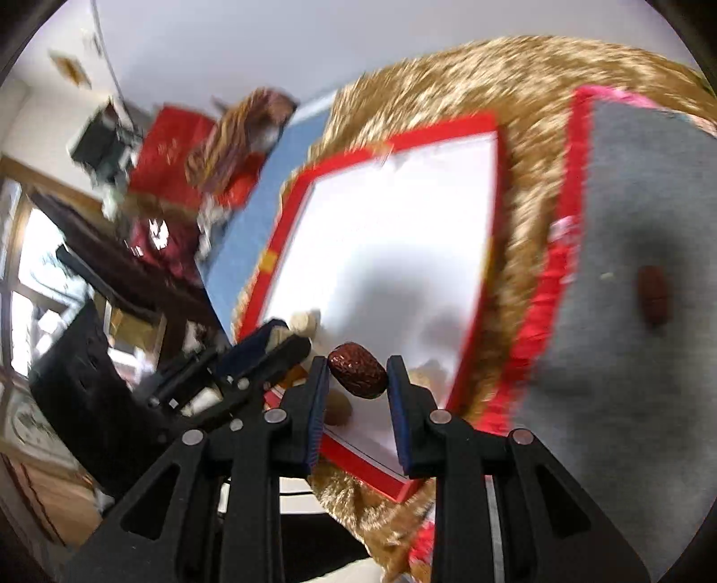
Comparing the point at [189, 219] and the red date at [356, 369], the smaller distance from the camera belongs to the red date at [356, 369].
distance from the point at [493, 244] to the red date at [356, 369] is roughly 9.7 cm
The camera's distance to the point at [219, 150] comes out to 50.1 cm.
